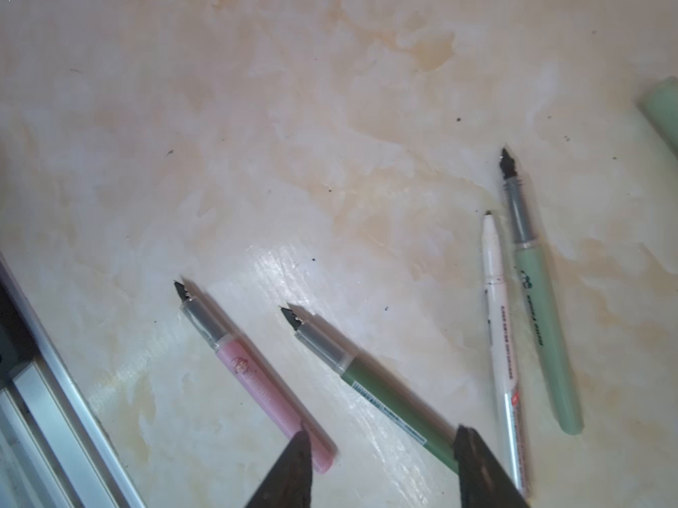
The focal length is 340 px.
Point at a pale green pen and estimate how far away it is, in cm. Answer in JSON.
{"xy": [542, 322], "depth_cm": 15.0}
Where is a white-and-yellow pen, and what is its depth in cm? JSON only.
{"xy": [503, 353], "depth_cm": 15.3}
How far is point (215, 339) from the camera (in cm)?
17.9
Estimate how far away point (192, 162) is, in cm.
18.7
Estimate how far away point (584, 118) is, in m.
0.15
